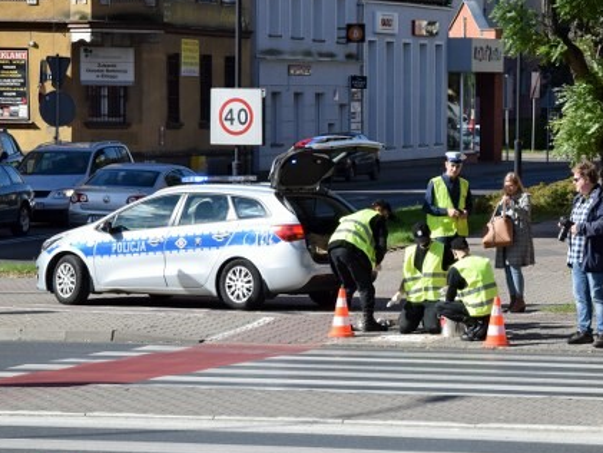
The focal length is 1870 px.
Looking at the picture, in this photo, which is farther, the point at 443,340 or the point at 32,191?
the point at 32,191

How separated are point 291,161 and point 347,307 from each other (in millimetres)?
4399

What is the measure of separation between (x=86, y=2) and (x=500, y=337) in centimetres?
3713

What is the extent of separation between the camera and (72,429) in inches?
576

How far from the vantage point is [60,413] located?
50.5ft

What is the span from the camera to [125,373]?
60.2 feet

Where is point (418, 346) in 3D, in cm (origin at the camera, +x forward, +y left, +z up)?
(2063, -130, -132)

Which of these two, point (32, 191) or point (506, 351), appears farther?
point (32, 191)

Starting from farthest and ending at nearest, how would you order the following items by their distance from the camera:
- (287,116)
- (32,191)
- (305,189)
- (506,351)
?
(287,116) > (32,191) > (305,189) > (506,351)

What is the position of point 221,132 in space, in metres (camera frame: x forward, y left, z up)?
(28.17, 1.20, 1.41)

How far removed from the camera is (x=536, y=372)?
59.8 ft

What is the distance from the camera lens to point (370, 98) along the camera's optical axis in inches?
3034

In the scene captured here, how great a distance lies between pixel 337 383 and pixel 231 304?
6976 mm

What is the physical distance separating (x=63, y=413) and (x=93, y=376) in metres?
2.71

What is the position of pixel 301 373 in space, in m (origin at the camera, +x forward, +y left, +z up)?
(18.18, 0.00, -1.43)

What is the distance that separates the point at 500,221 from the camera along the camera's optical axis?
913 inches

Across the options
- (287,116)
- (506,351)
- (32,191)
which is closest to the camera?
(506,351)

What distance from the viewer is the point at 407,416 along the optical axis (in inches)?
587

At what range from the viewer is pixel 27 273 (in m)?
30.0

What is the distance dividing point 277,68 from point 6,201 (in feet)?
98.2

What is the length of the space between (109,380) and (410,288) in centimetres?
466

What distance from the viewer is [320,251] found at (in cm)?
2371

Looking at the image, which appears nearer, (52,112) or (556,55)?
(556,55)
